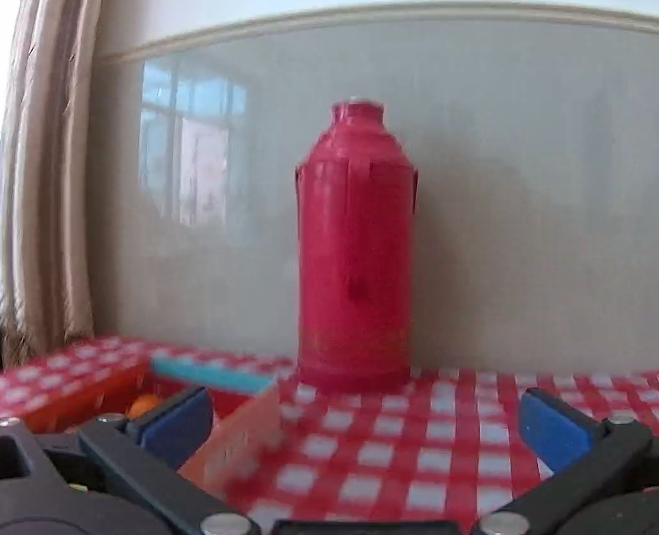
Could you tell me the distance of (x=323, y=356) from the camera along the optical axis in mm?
561

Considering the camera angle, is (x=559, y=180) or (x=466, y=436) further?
(x=559, y=180)

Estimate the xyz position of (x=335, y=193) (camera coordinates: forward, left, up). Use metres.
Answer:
(0.531, -0.006, 0.084)

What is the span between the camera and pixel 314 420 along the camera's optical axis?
0.48 m

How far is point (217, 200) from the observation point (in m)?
0.76

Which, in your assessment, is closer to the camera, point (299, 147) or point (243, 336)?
point (299, 147)

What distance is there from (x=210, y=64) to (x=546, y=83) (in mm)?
547

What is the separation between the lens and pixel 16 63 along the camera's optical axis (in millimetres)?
701

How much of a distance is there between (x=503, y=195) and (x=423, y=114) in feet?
0.54

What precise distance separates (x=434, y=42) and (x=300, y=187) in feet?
1.00

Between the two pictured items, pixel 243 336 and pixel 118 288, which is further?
pixel 118 288

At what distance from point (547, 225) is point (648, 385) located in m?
0.27

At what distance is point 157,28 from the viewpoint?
785 millimetres

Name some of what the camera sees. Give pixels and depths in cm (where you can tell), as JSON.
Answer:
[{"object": "orange fruit", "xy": [144, 406]}, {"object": "box", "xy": [246, 430], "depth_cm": 38.0}]

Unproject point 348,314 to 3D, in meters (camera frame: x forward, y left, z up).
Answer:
(0.543, -0.022, -0.054)

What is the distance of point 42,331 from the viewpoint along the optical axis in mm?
749

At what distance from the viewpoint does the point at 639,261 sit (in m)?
0.57

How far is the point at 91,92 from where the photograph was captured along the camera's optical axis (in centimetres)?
83.4
